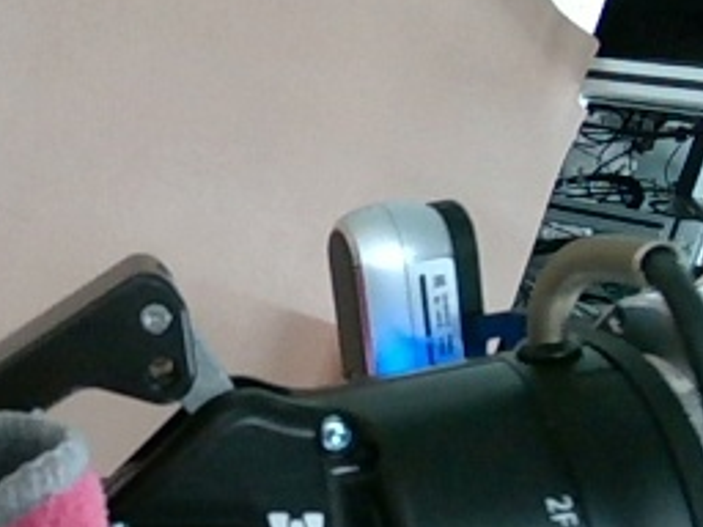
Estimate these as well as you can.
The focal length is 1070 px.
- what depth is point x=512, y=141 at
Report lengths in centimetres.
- 116 cm.
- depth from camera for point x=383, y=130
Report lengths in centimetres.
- 96 cm.
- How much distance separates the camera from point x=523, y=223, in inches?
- 48 in.
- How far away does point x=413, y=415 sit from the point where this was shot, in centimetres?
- 21 cm.
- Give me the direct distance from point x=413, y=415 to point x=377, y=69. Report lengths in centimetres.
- 74 cm.
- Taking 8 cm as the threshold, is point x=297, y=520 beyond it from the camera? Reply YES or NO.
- YES.
